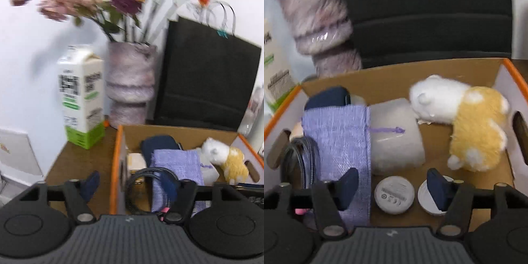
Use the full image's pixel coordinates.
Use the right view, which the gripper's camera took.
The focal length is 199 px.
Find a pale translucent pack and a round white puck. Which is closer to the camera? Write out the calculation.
Pale translucent pack: at (395, 135), depth ≈ 22.0 cm
Round white puck: at (394, 194), depth ≈ 19.2 cm
Depths: 19.2 < 22.0
Answer: round white puck
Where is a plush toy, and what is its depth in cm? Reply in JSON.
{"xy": [469, 125], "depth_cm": 20.9}
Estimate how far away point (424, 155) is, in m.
0.221
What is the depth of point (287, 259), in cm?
3.9
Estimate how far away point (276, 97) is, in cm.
31.6
